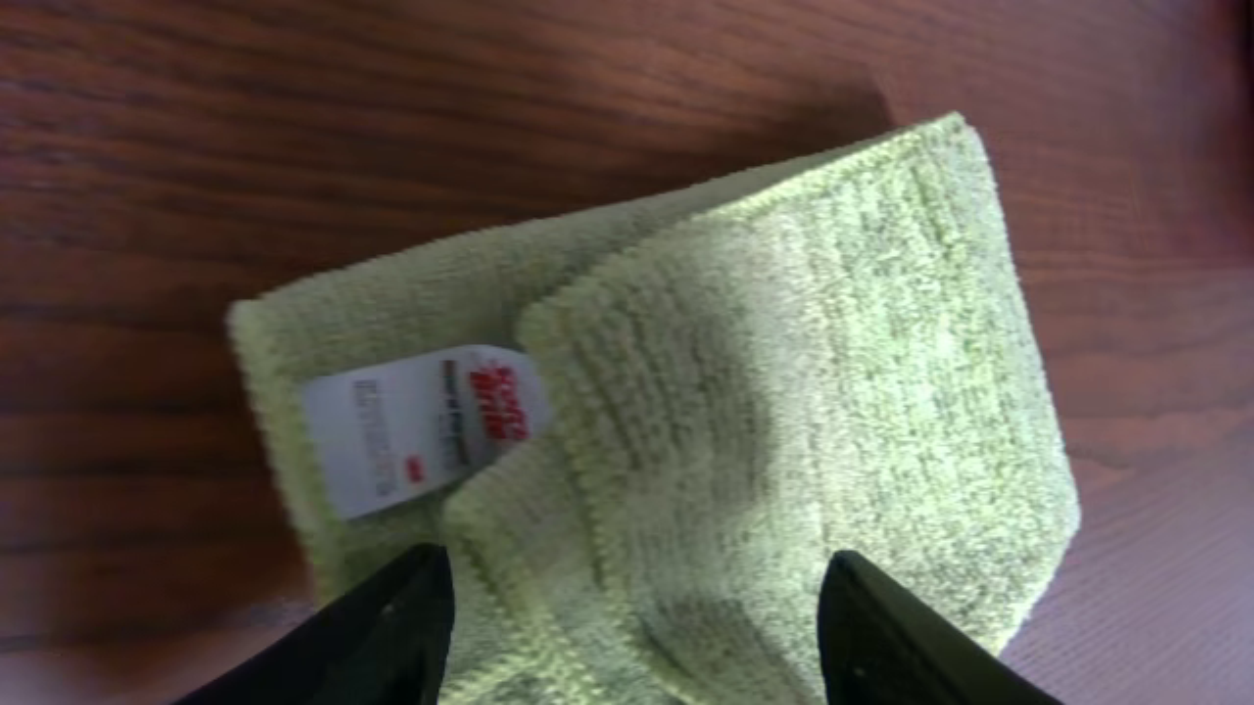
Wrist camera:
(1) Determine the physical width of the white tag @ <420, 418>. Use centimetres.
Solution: 1.9
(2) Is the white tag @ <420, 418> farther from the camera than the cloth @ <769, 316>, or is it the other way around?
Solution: cloth
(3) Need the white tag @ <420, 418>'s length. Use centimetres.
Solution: 3.2
